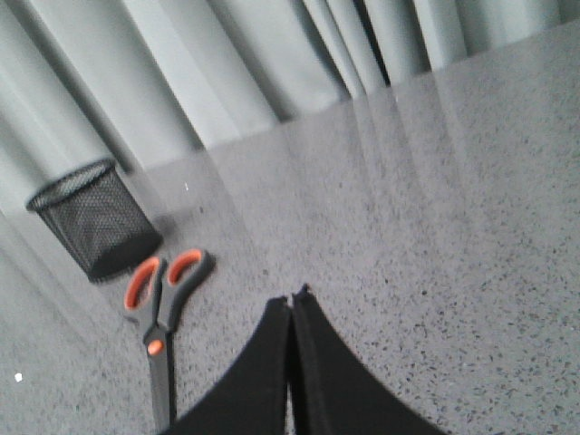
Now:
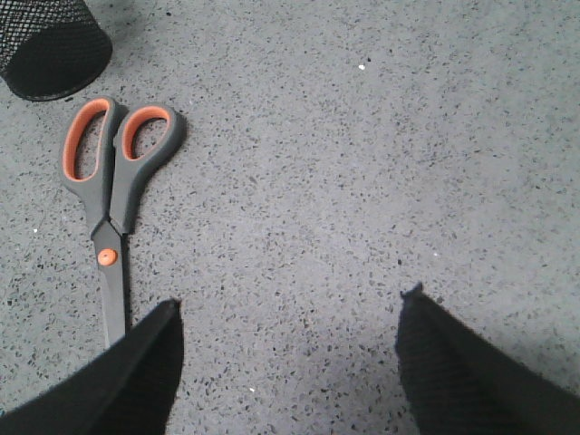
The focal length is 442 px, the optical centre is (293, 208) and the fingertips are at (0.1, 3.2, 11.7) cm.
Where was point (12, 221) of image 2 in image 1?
[84, 353]
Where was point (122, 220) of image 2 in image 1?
[167, 322]
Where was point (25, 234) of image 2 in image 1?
[94, 358]
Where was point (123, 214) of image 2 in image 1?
[168, 317]
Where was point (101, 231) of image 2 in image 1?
[151, 335]
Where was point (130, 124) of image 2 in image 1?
[173, 266]
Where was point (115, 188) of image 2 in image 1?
[162, 304]
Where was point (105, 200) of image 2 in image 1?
[154, 312]
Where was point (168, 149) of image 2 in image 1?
[201, 272]
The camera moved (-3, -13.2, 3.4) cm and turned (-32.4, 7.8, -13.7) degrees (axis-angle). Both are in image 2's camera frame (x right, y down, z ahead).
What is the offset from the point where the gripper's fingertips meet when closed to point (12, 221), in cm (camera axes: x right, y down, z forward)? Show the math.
Match in image 1: (84, 353)
Lens distortion: small
Without the rotation = (84, 353) rotated by (32.4, -7.8, 13.7) degrees = (1, 32)
Disparity in y = 32 - 221 = -189 px
Pixels from centre = 32 - 208 = -176 px
Depth = (focal length * move down - pixels from centre * move ahead) / disparity = (442 * (-13.2) - (-176) * 3.4) / (-189) = (-5834.4 - (-598.4)) / (-189) = -5236 / (-189) = 27.7 cm
Right of the camera ≈ -17.4 cm
Down from the camera ≈ 0.8 cm
Offset = (right, down, depth) - fingertips = (-17.4, 0.8, 27.7) - (0.1, 3.2, 11.7) = (-17.5, -2.4, 16.0) cm
Is that point where the fingertips would close? no
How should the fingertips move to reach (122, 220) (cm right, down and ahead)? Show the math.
Match in image 1: (167, 322)
Lens distortion: small
Without the rotation = (167, 322) rotated by (32.4, -7.8, 13.7) degrees = (98, 21)
Disparity in y = 21 - 220 = -199 px
Pixels from centre = 21 - 208 = -187 px
Depth = (focal length * move down - pixels from centre * move ahead) / disparity = (442 * (-13.2) - (-187) * 3.4) / (-199) = (-5834.4 - (-635.8)) / (-199) = -5198.6 / (-199) = 26.1 cm
Right of the camera = (x - centre x) * depth / focal length = (122 - 293) * 26.1 / 442 = -10.1 cm
Down from the camera = (y - centre y) * depth / focal length = (220 - 208) * 26.1 / 442 = 0.7 cm
Offset = (right, down, depth) - fingertips = (-10.1, 0.7, 26.1) - (0.1, 3.2, 11.7) = (-10.2, -2.5, 14.4) cm
Is that point where the fingertips would close? no
